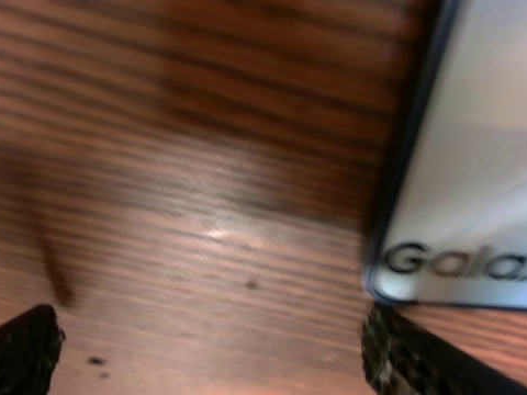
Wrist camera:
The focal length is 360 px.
The lateral offset of the phone @ (469, 235) from the gripper fingertips is 4.9 cm right.
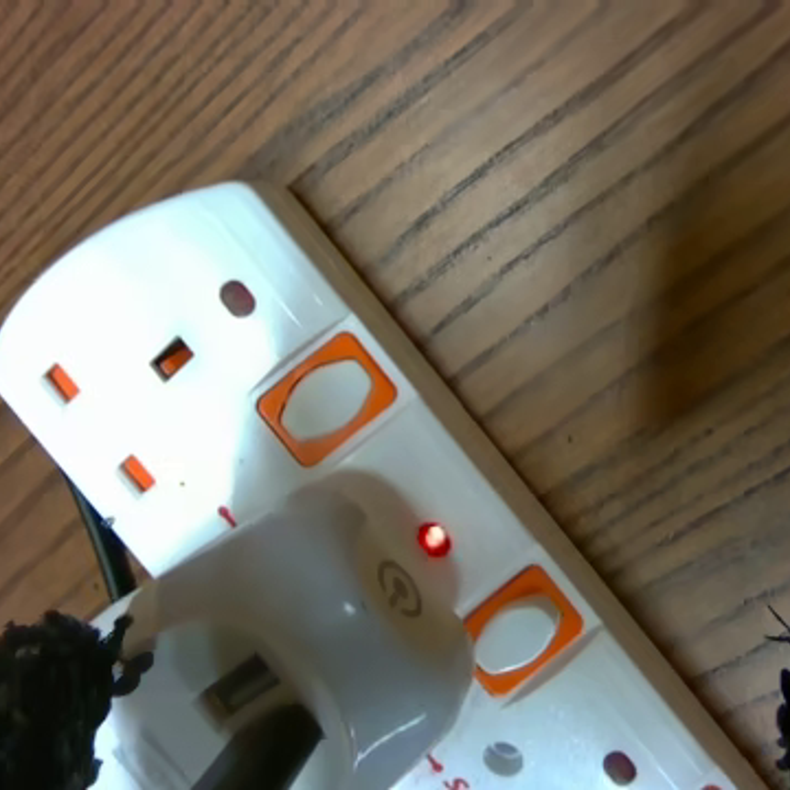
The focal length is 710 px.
The lateral offset of the small red light @ (435, 540) from the gripper fingertips is 0.4 cm left.
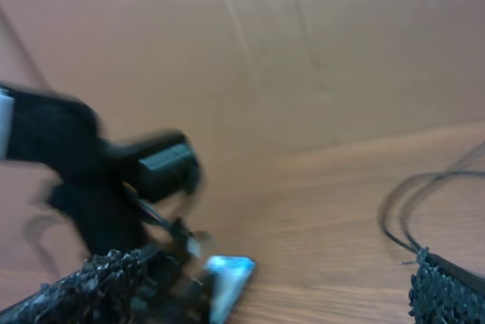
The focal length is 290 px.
The lateral offset of the phone @ (233, 268) from the gripper fingertips is 6.1 cm left.
